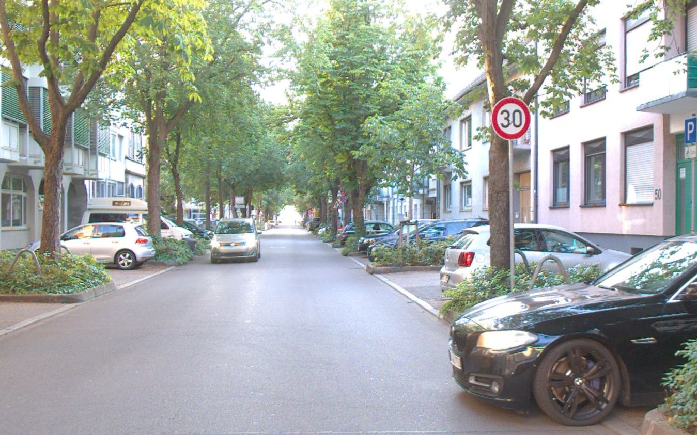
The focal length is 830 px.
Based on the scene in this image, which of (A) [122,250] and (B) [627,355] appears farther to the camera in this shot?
(A) [122,250]

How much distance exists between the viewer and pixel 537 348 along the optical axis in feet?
20.8

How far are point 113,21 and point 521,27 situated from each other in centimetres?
1034

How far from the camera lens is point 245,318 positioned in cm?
1334

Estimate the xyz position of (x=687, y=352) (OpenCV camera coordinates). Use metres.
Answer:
(2.18, 0.83, 5.24)

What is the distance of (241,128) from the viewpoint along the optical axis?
42.5 metres

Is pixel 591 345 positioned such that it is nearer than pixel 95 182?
Yes

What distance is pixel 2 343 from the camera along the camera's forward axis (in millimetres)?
11499

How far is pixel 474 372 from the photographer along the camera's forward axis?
21.9 ft

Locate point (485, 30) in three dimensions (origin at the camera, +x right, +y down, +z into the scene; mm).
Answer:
(1935, -2517, 11678)

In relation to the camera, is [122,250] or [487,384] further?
[122,250]

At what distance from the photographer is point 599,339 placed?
262 inches

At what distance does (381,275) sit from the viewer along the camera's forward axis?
2399 cm

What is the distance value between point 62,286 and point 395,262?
1182 cm

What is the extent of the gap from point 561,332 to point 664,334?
0.81 m

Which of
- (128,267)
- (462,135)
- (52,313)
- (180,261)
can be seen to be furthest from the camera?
(462,135)

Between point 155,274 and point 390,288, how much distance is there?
9767 millimetres

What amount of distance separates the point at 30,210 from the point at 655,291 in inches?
1324

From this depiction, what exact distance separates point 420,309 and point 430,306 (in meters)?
0.31

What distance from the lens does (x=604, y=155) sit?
2453 cm

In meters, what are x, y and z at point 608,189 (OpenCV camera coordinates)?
(7.53, -0.78, 23.77)

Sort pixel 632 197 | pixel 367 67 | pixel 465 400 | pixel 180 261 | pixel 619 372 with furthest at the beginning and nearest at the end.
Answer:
pixel 367 67 > pixel 180 261 > pixel 632 197 > pixel 465 400 > pixel 619 372

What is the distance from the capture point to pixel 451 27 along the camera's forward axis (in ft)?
44.9
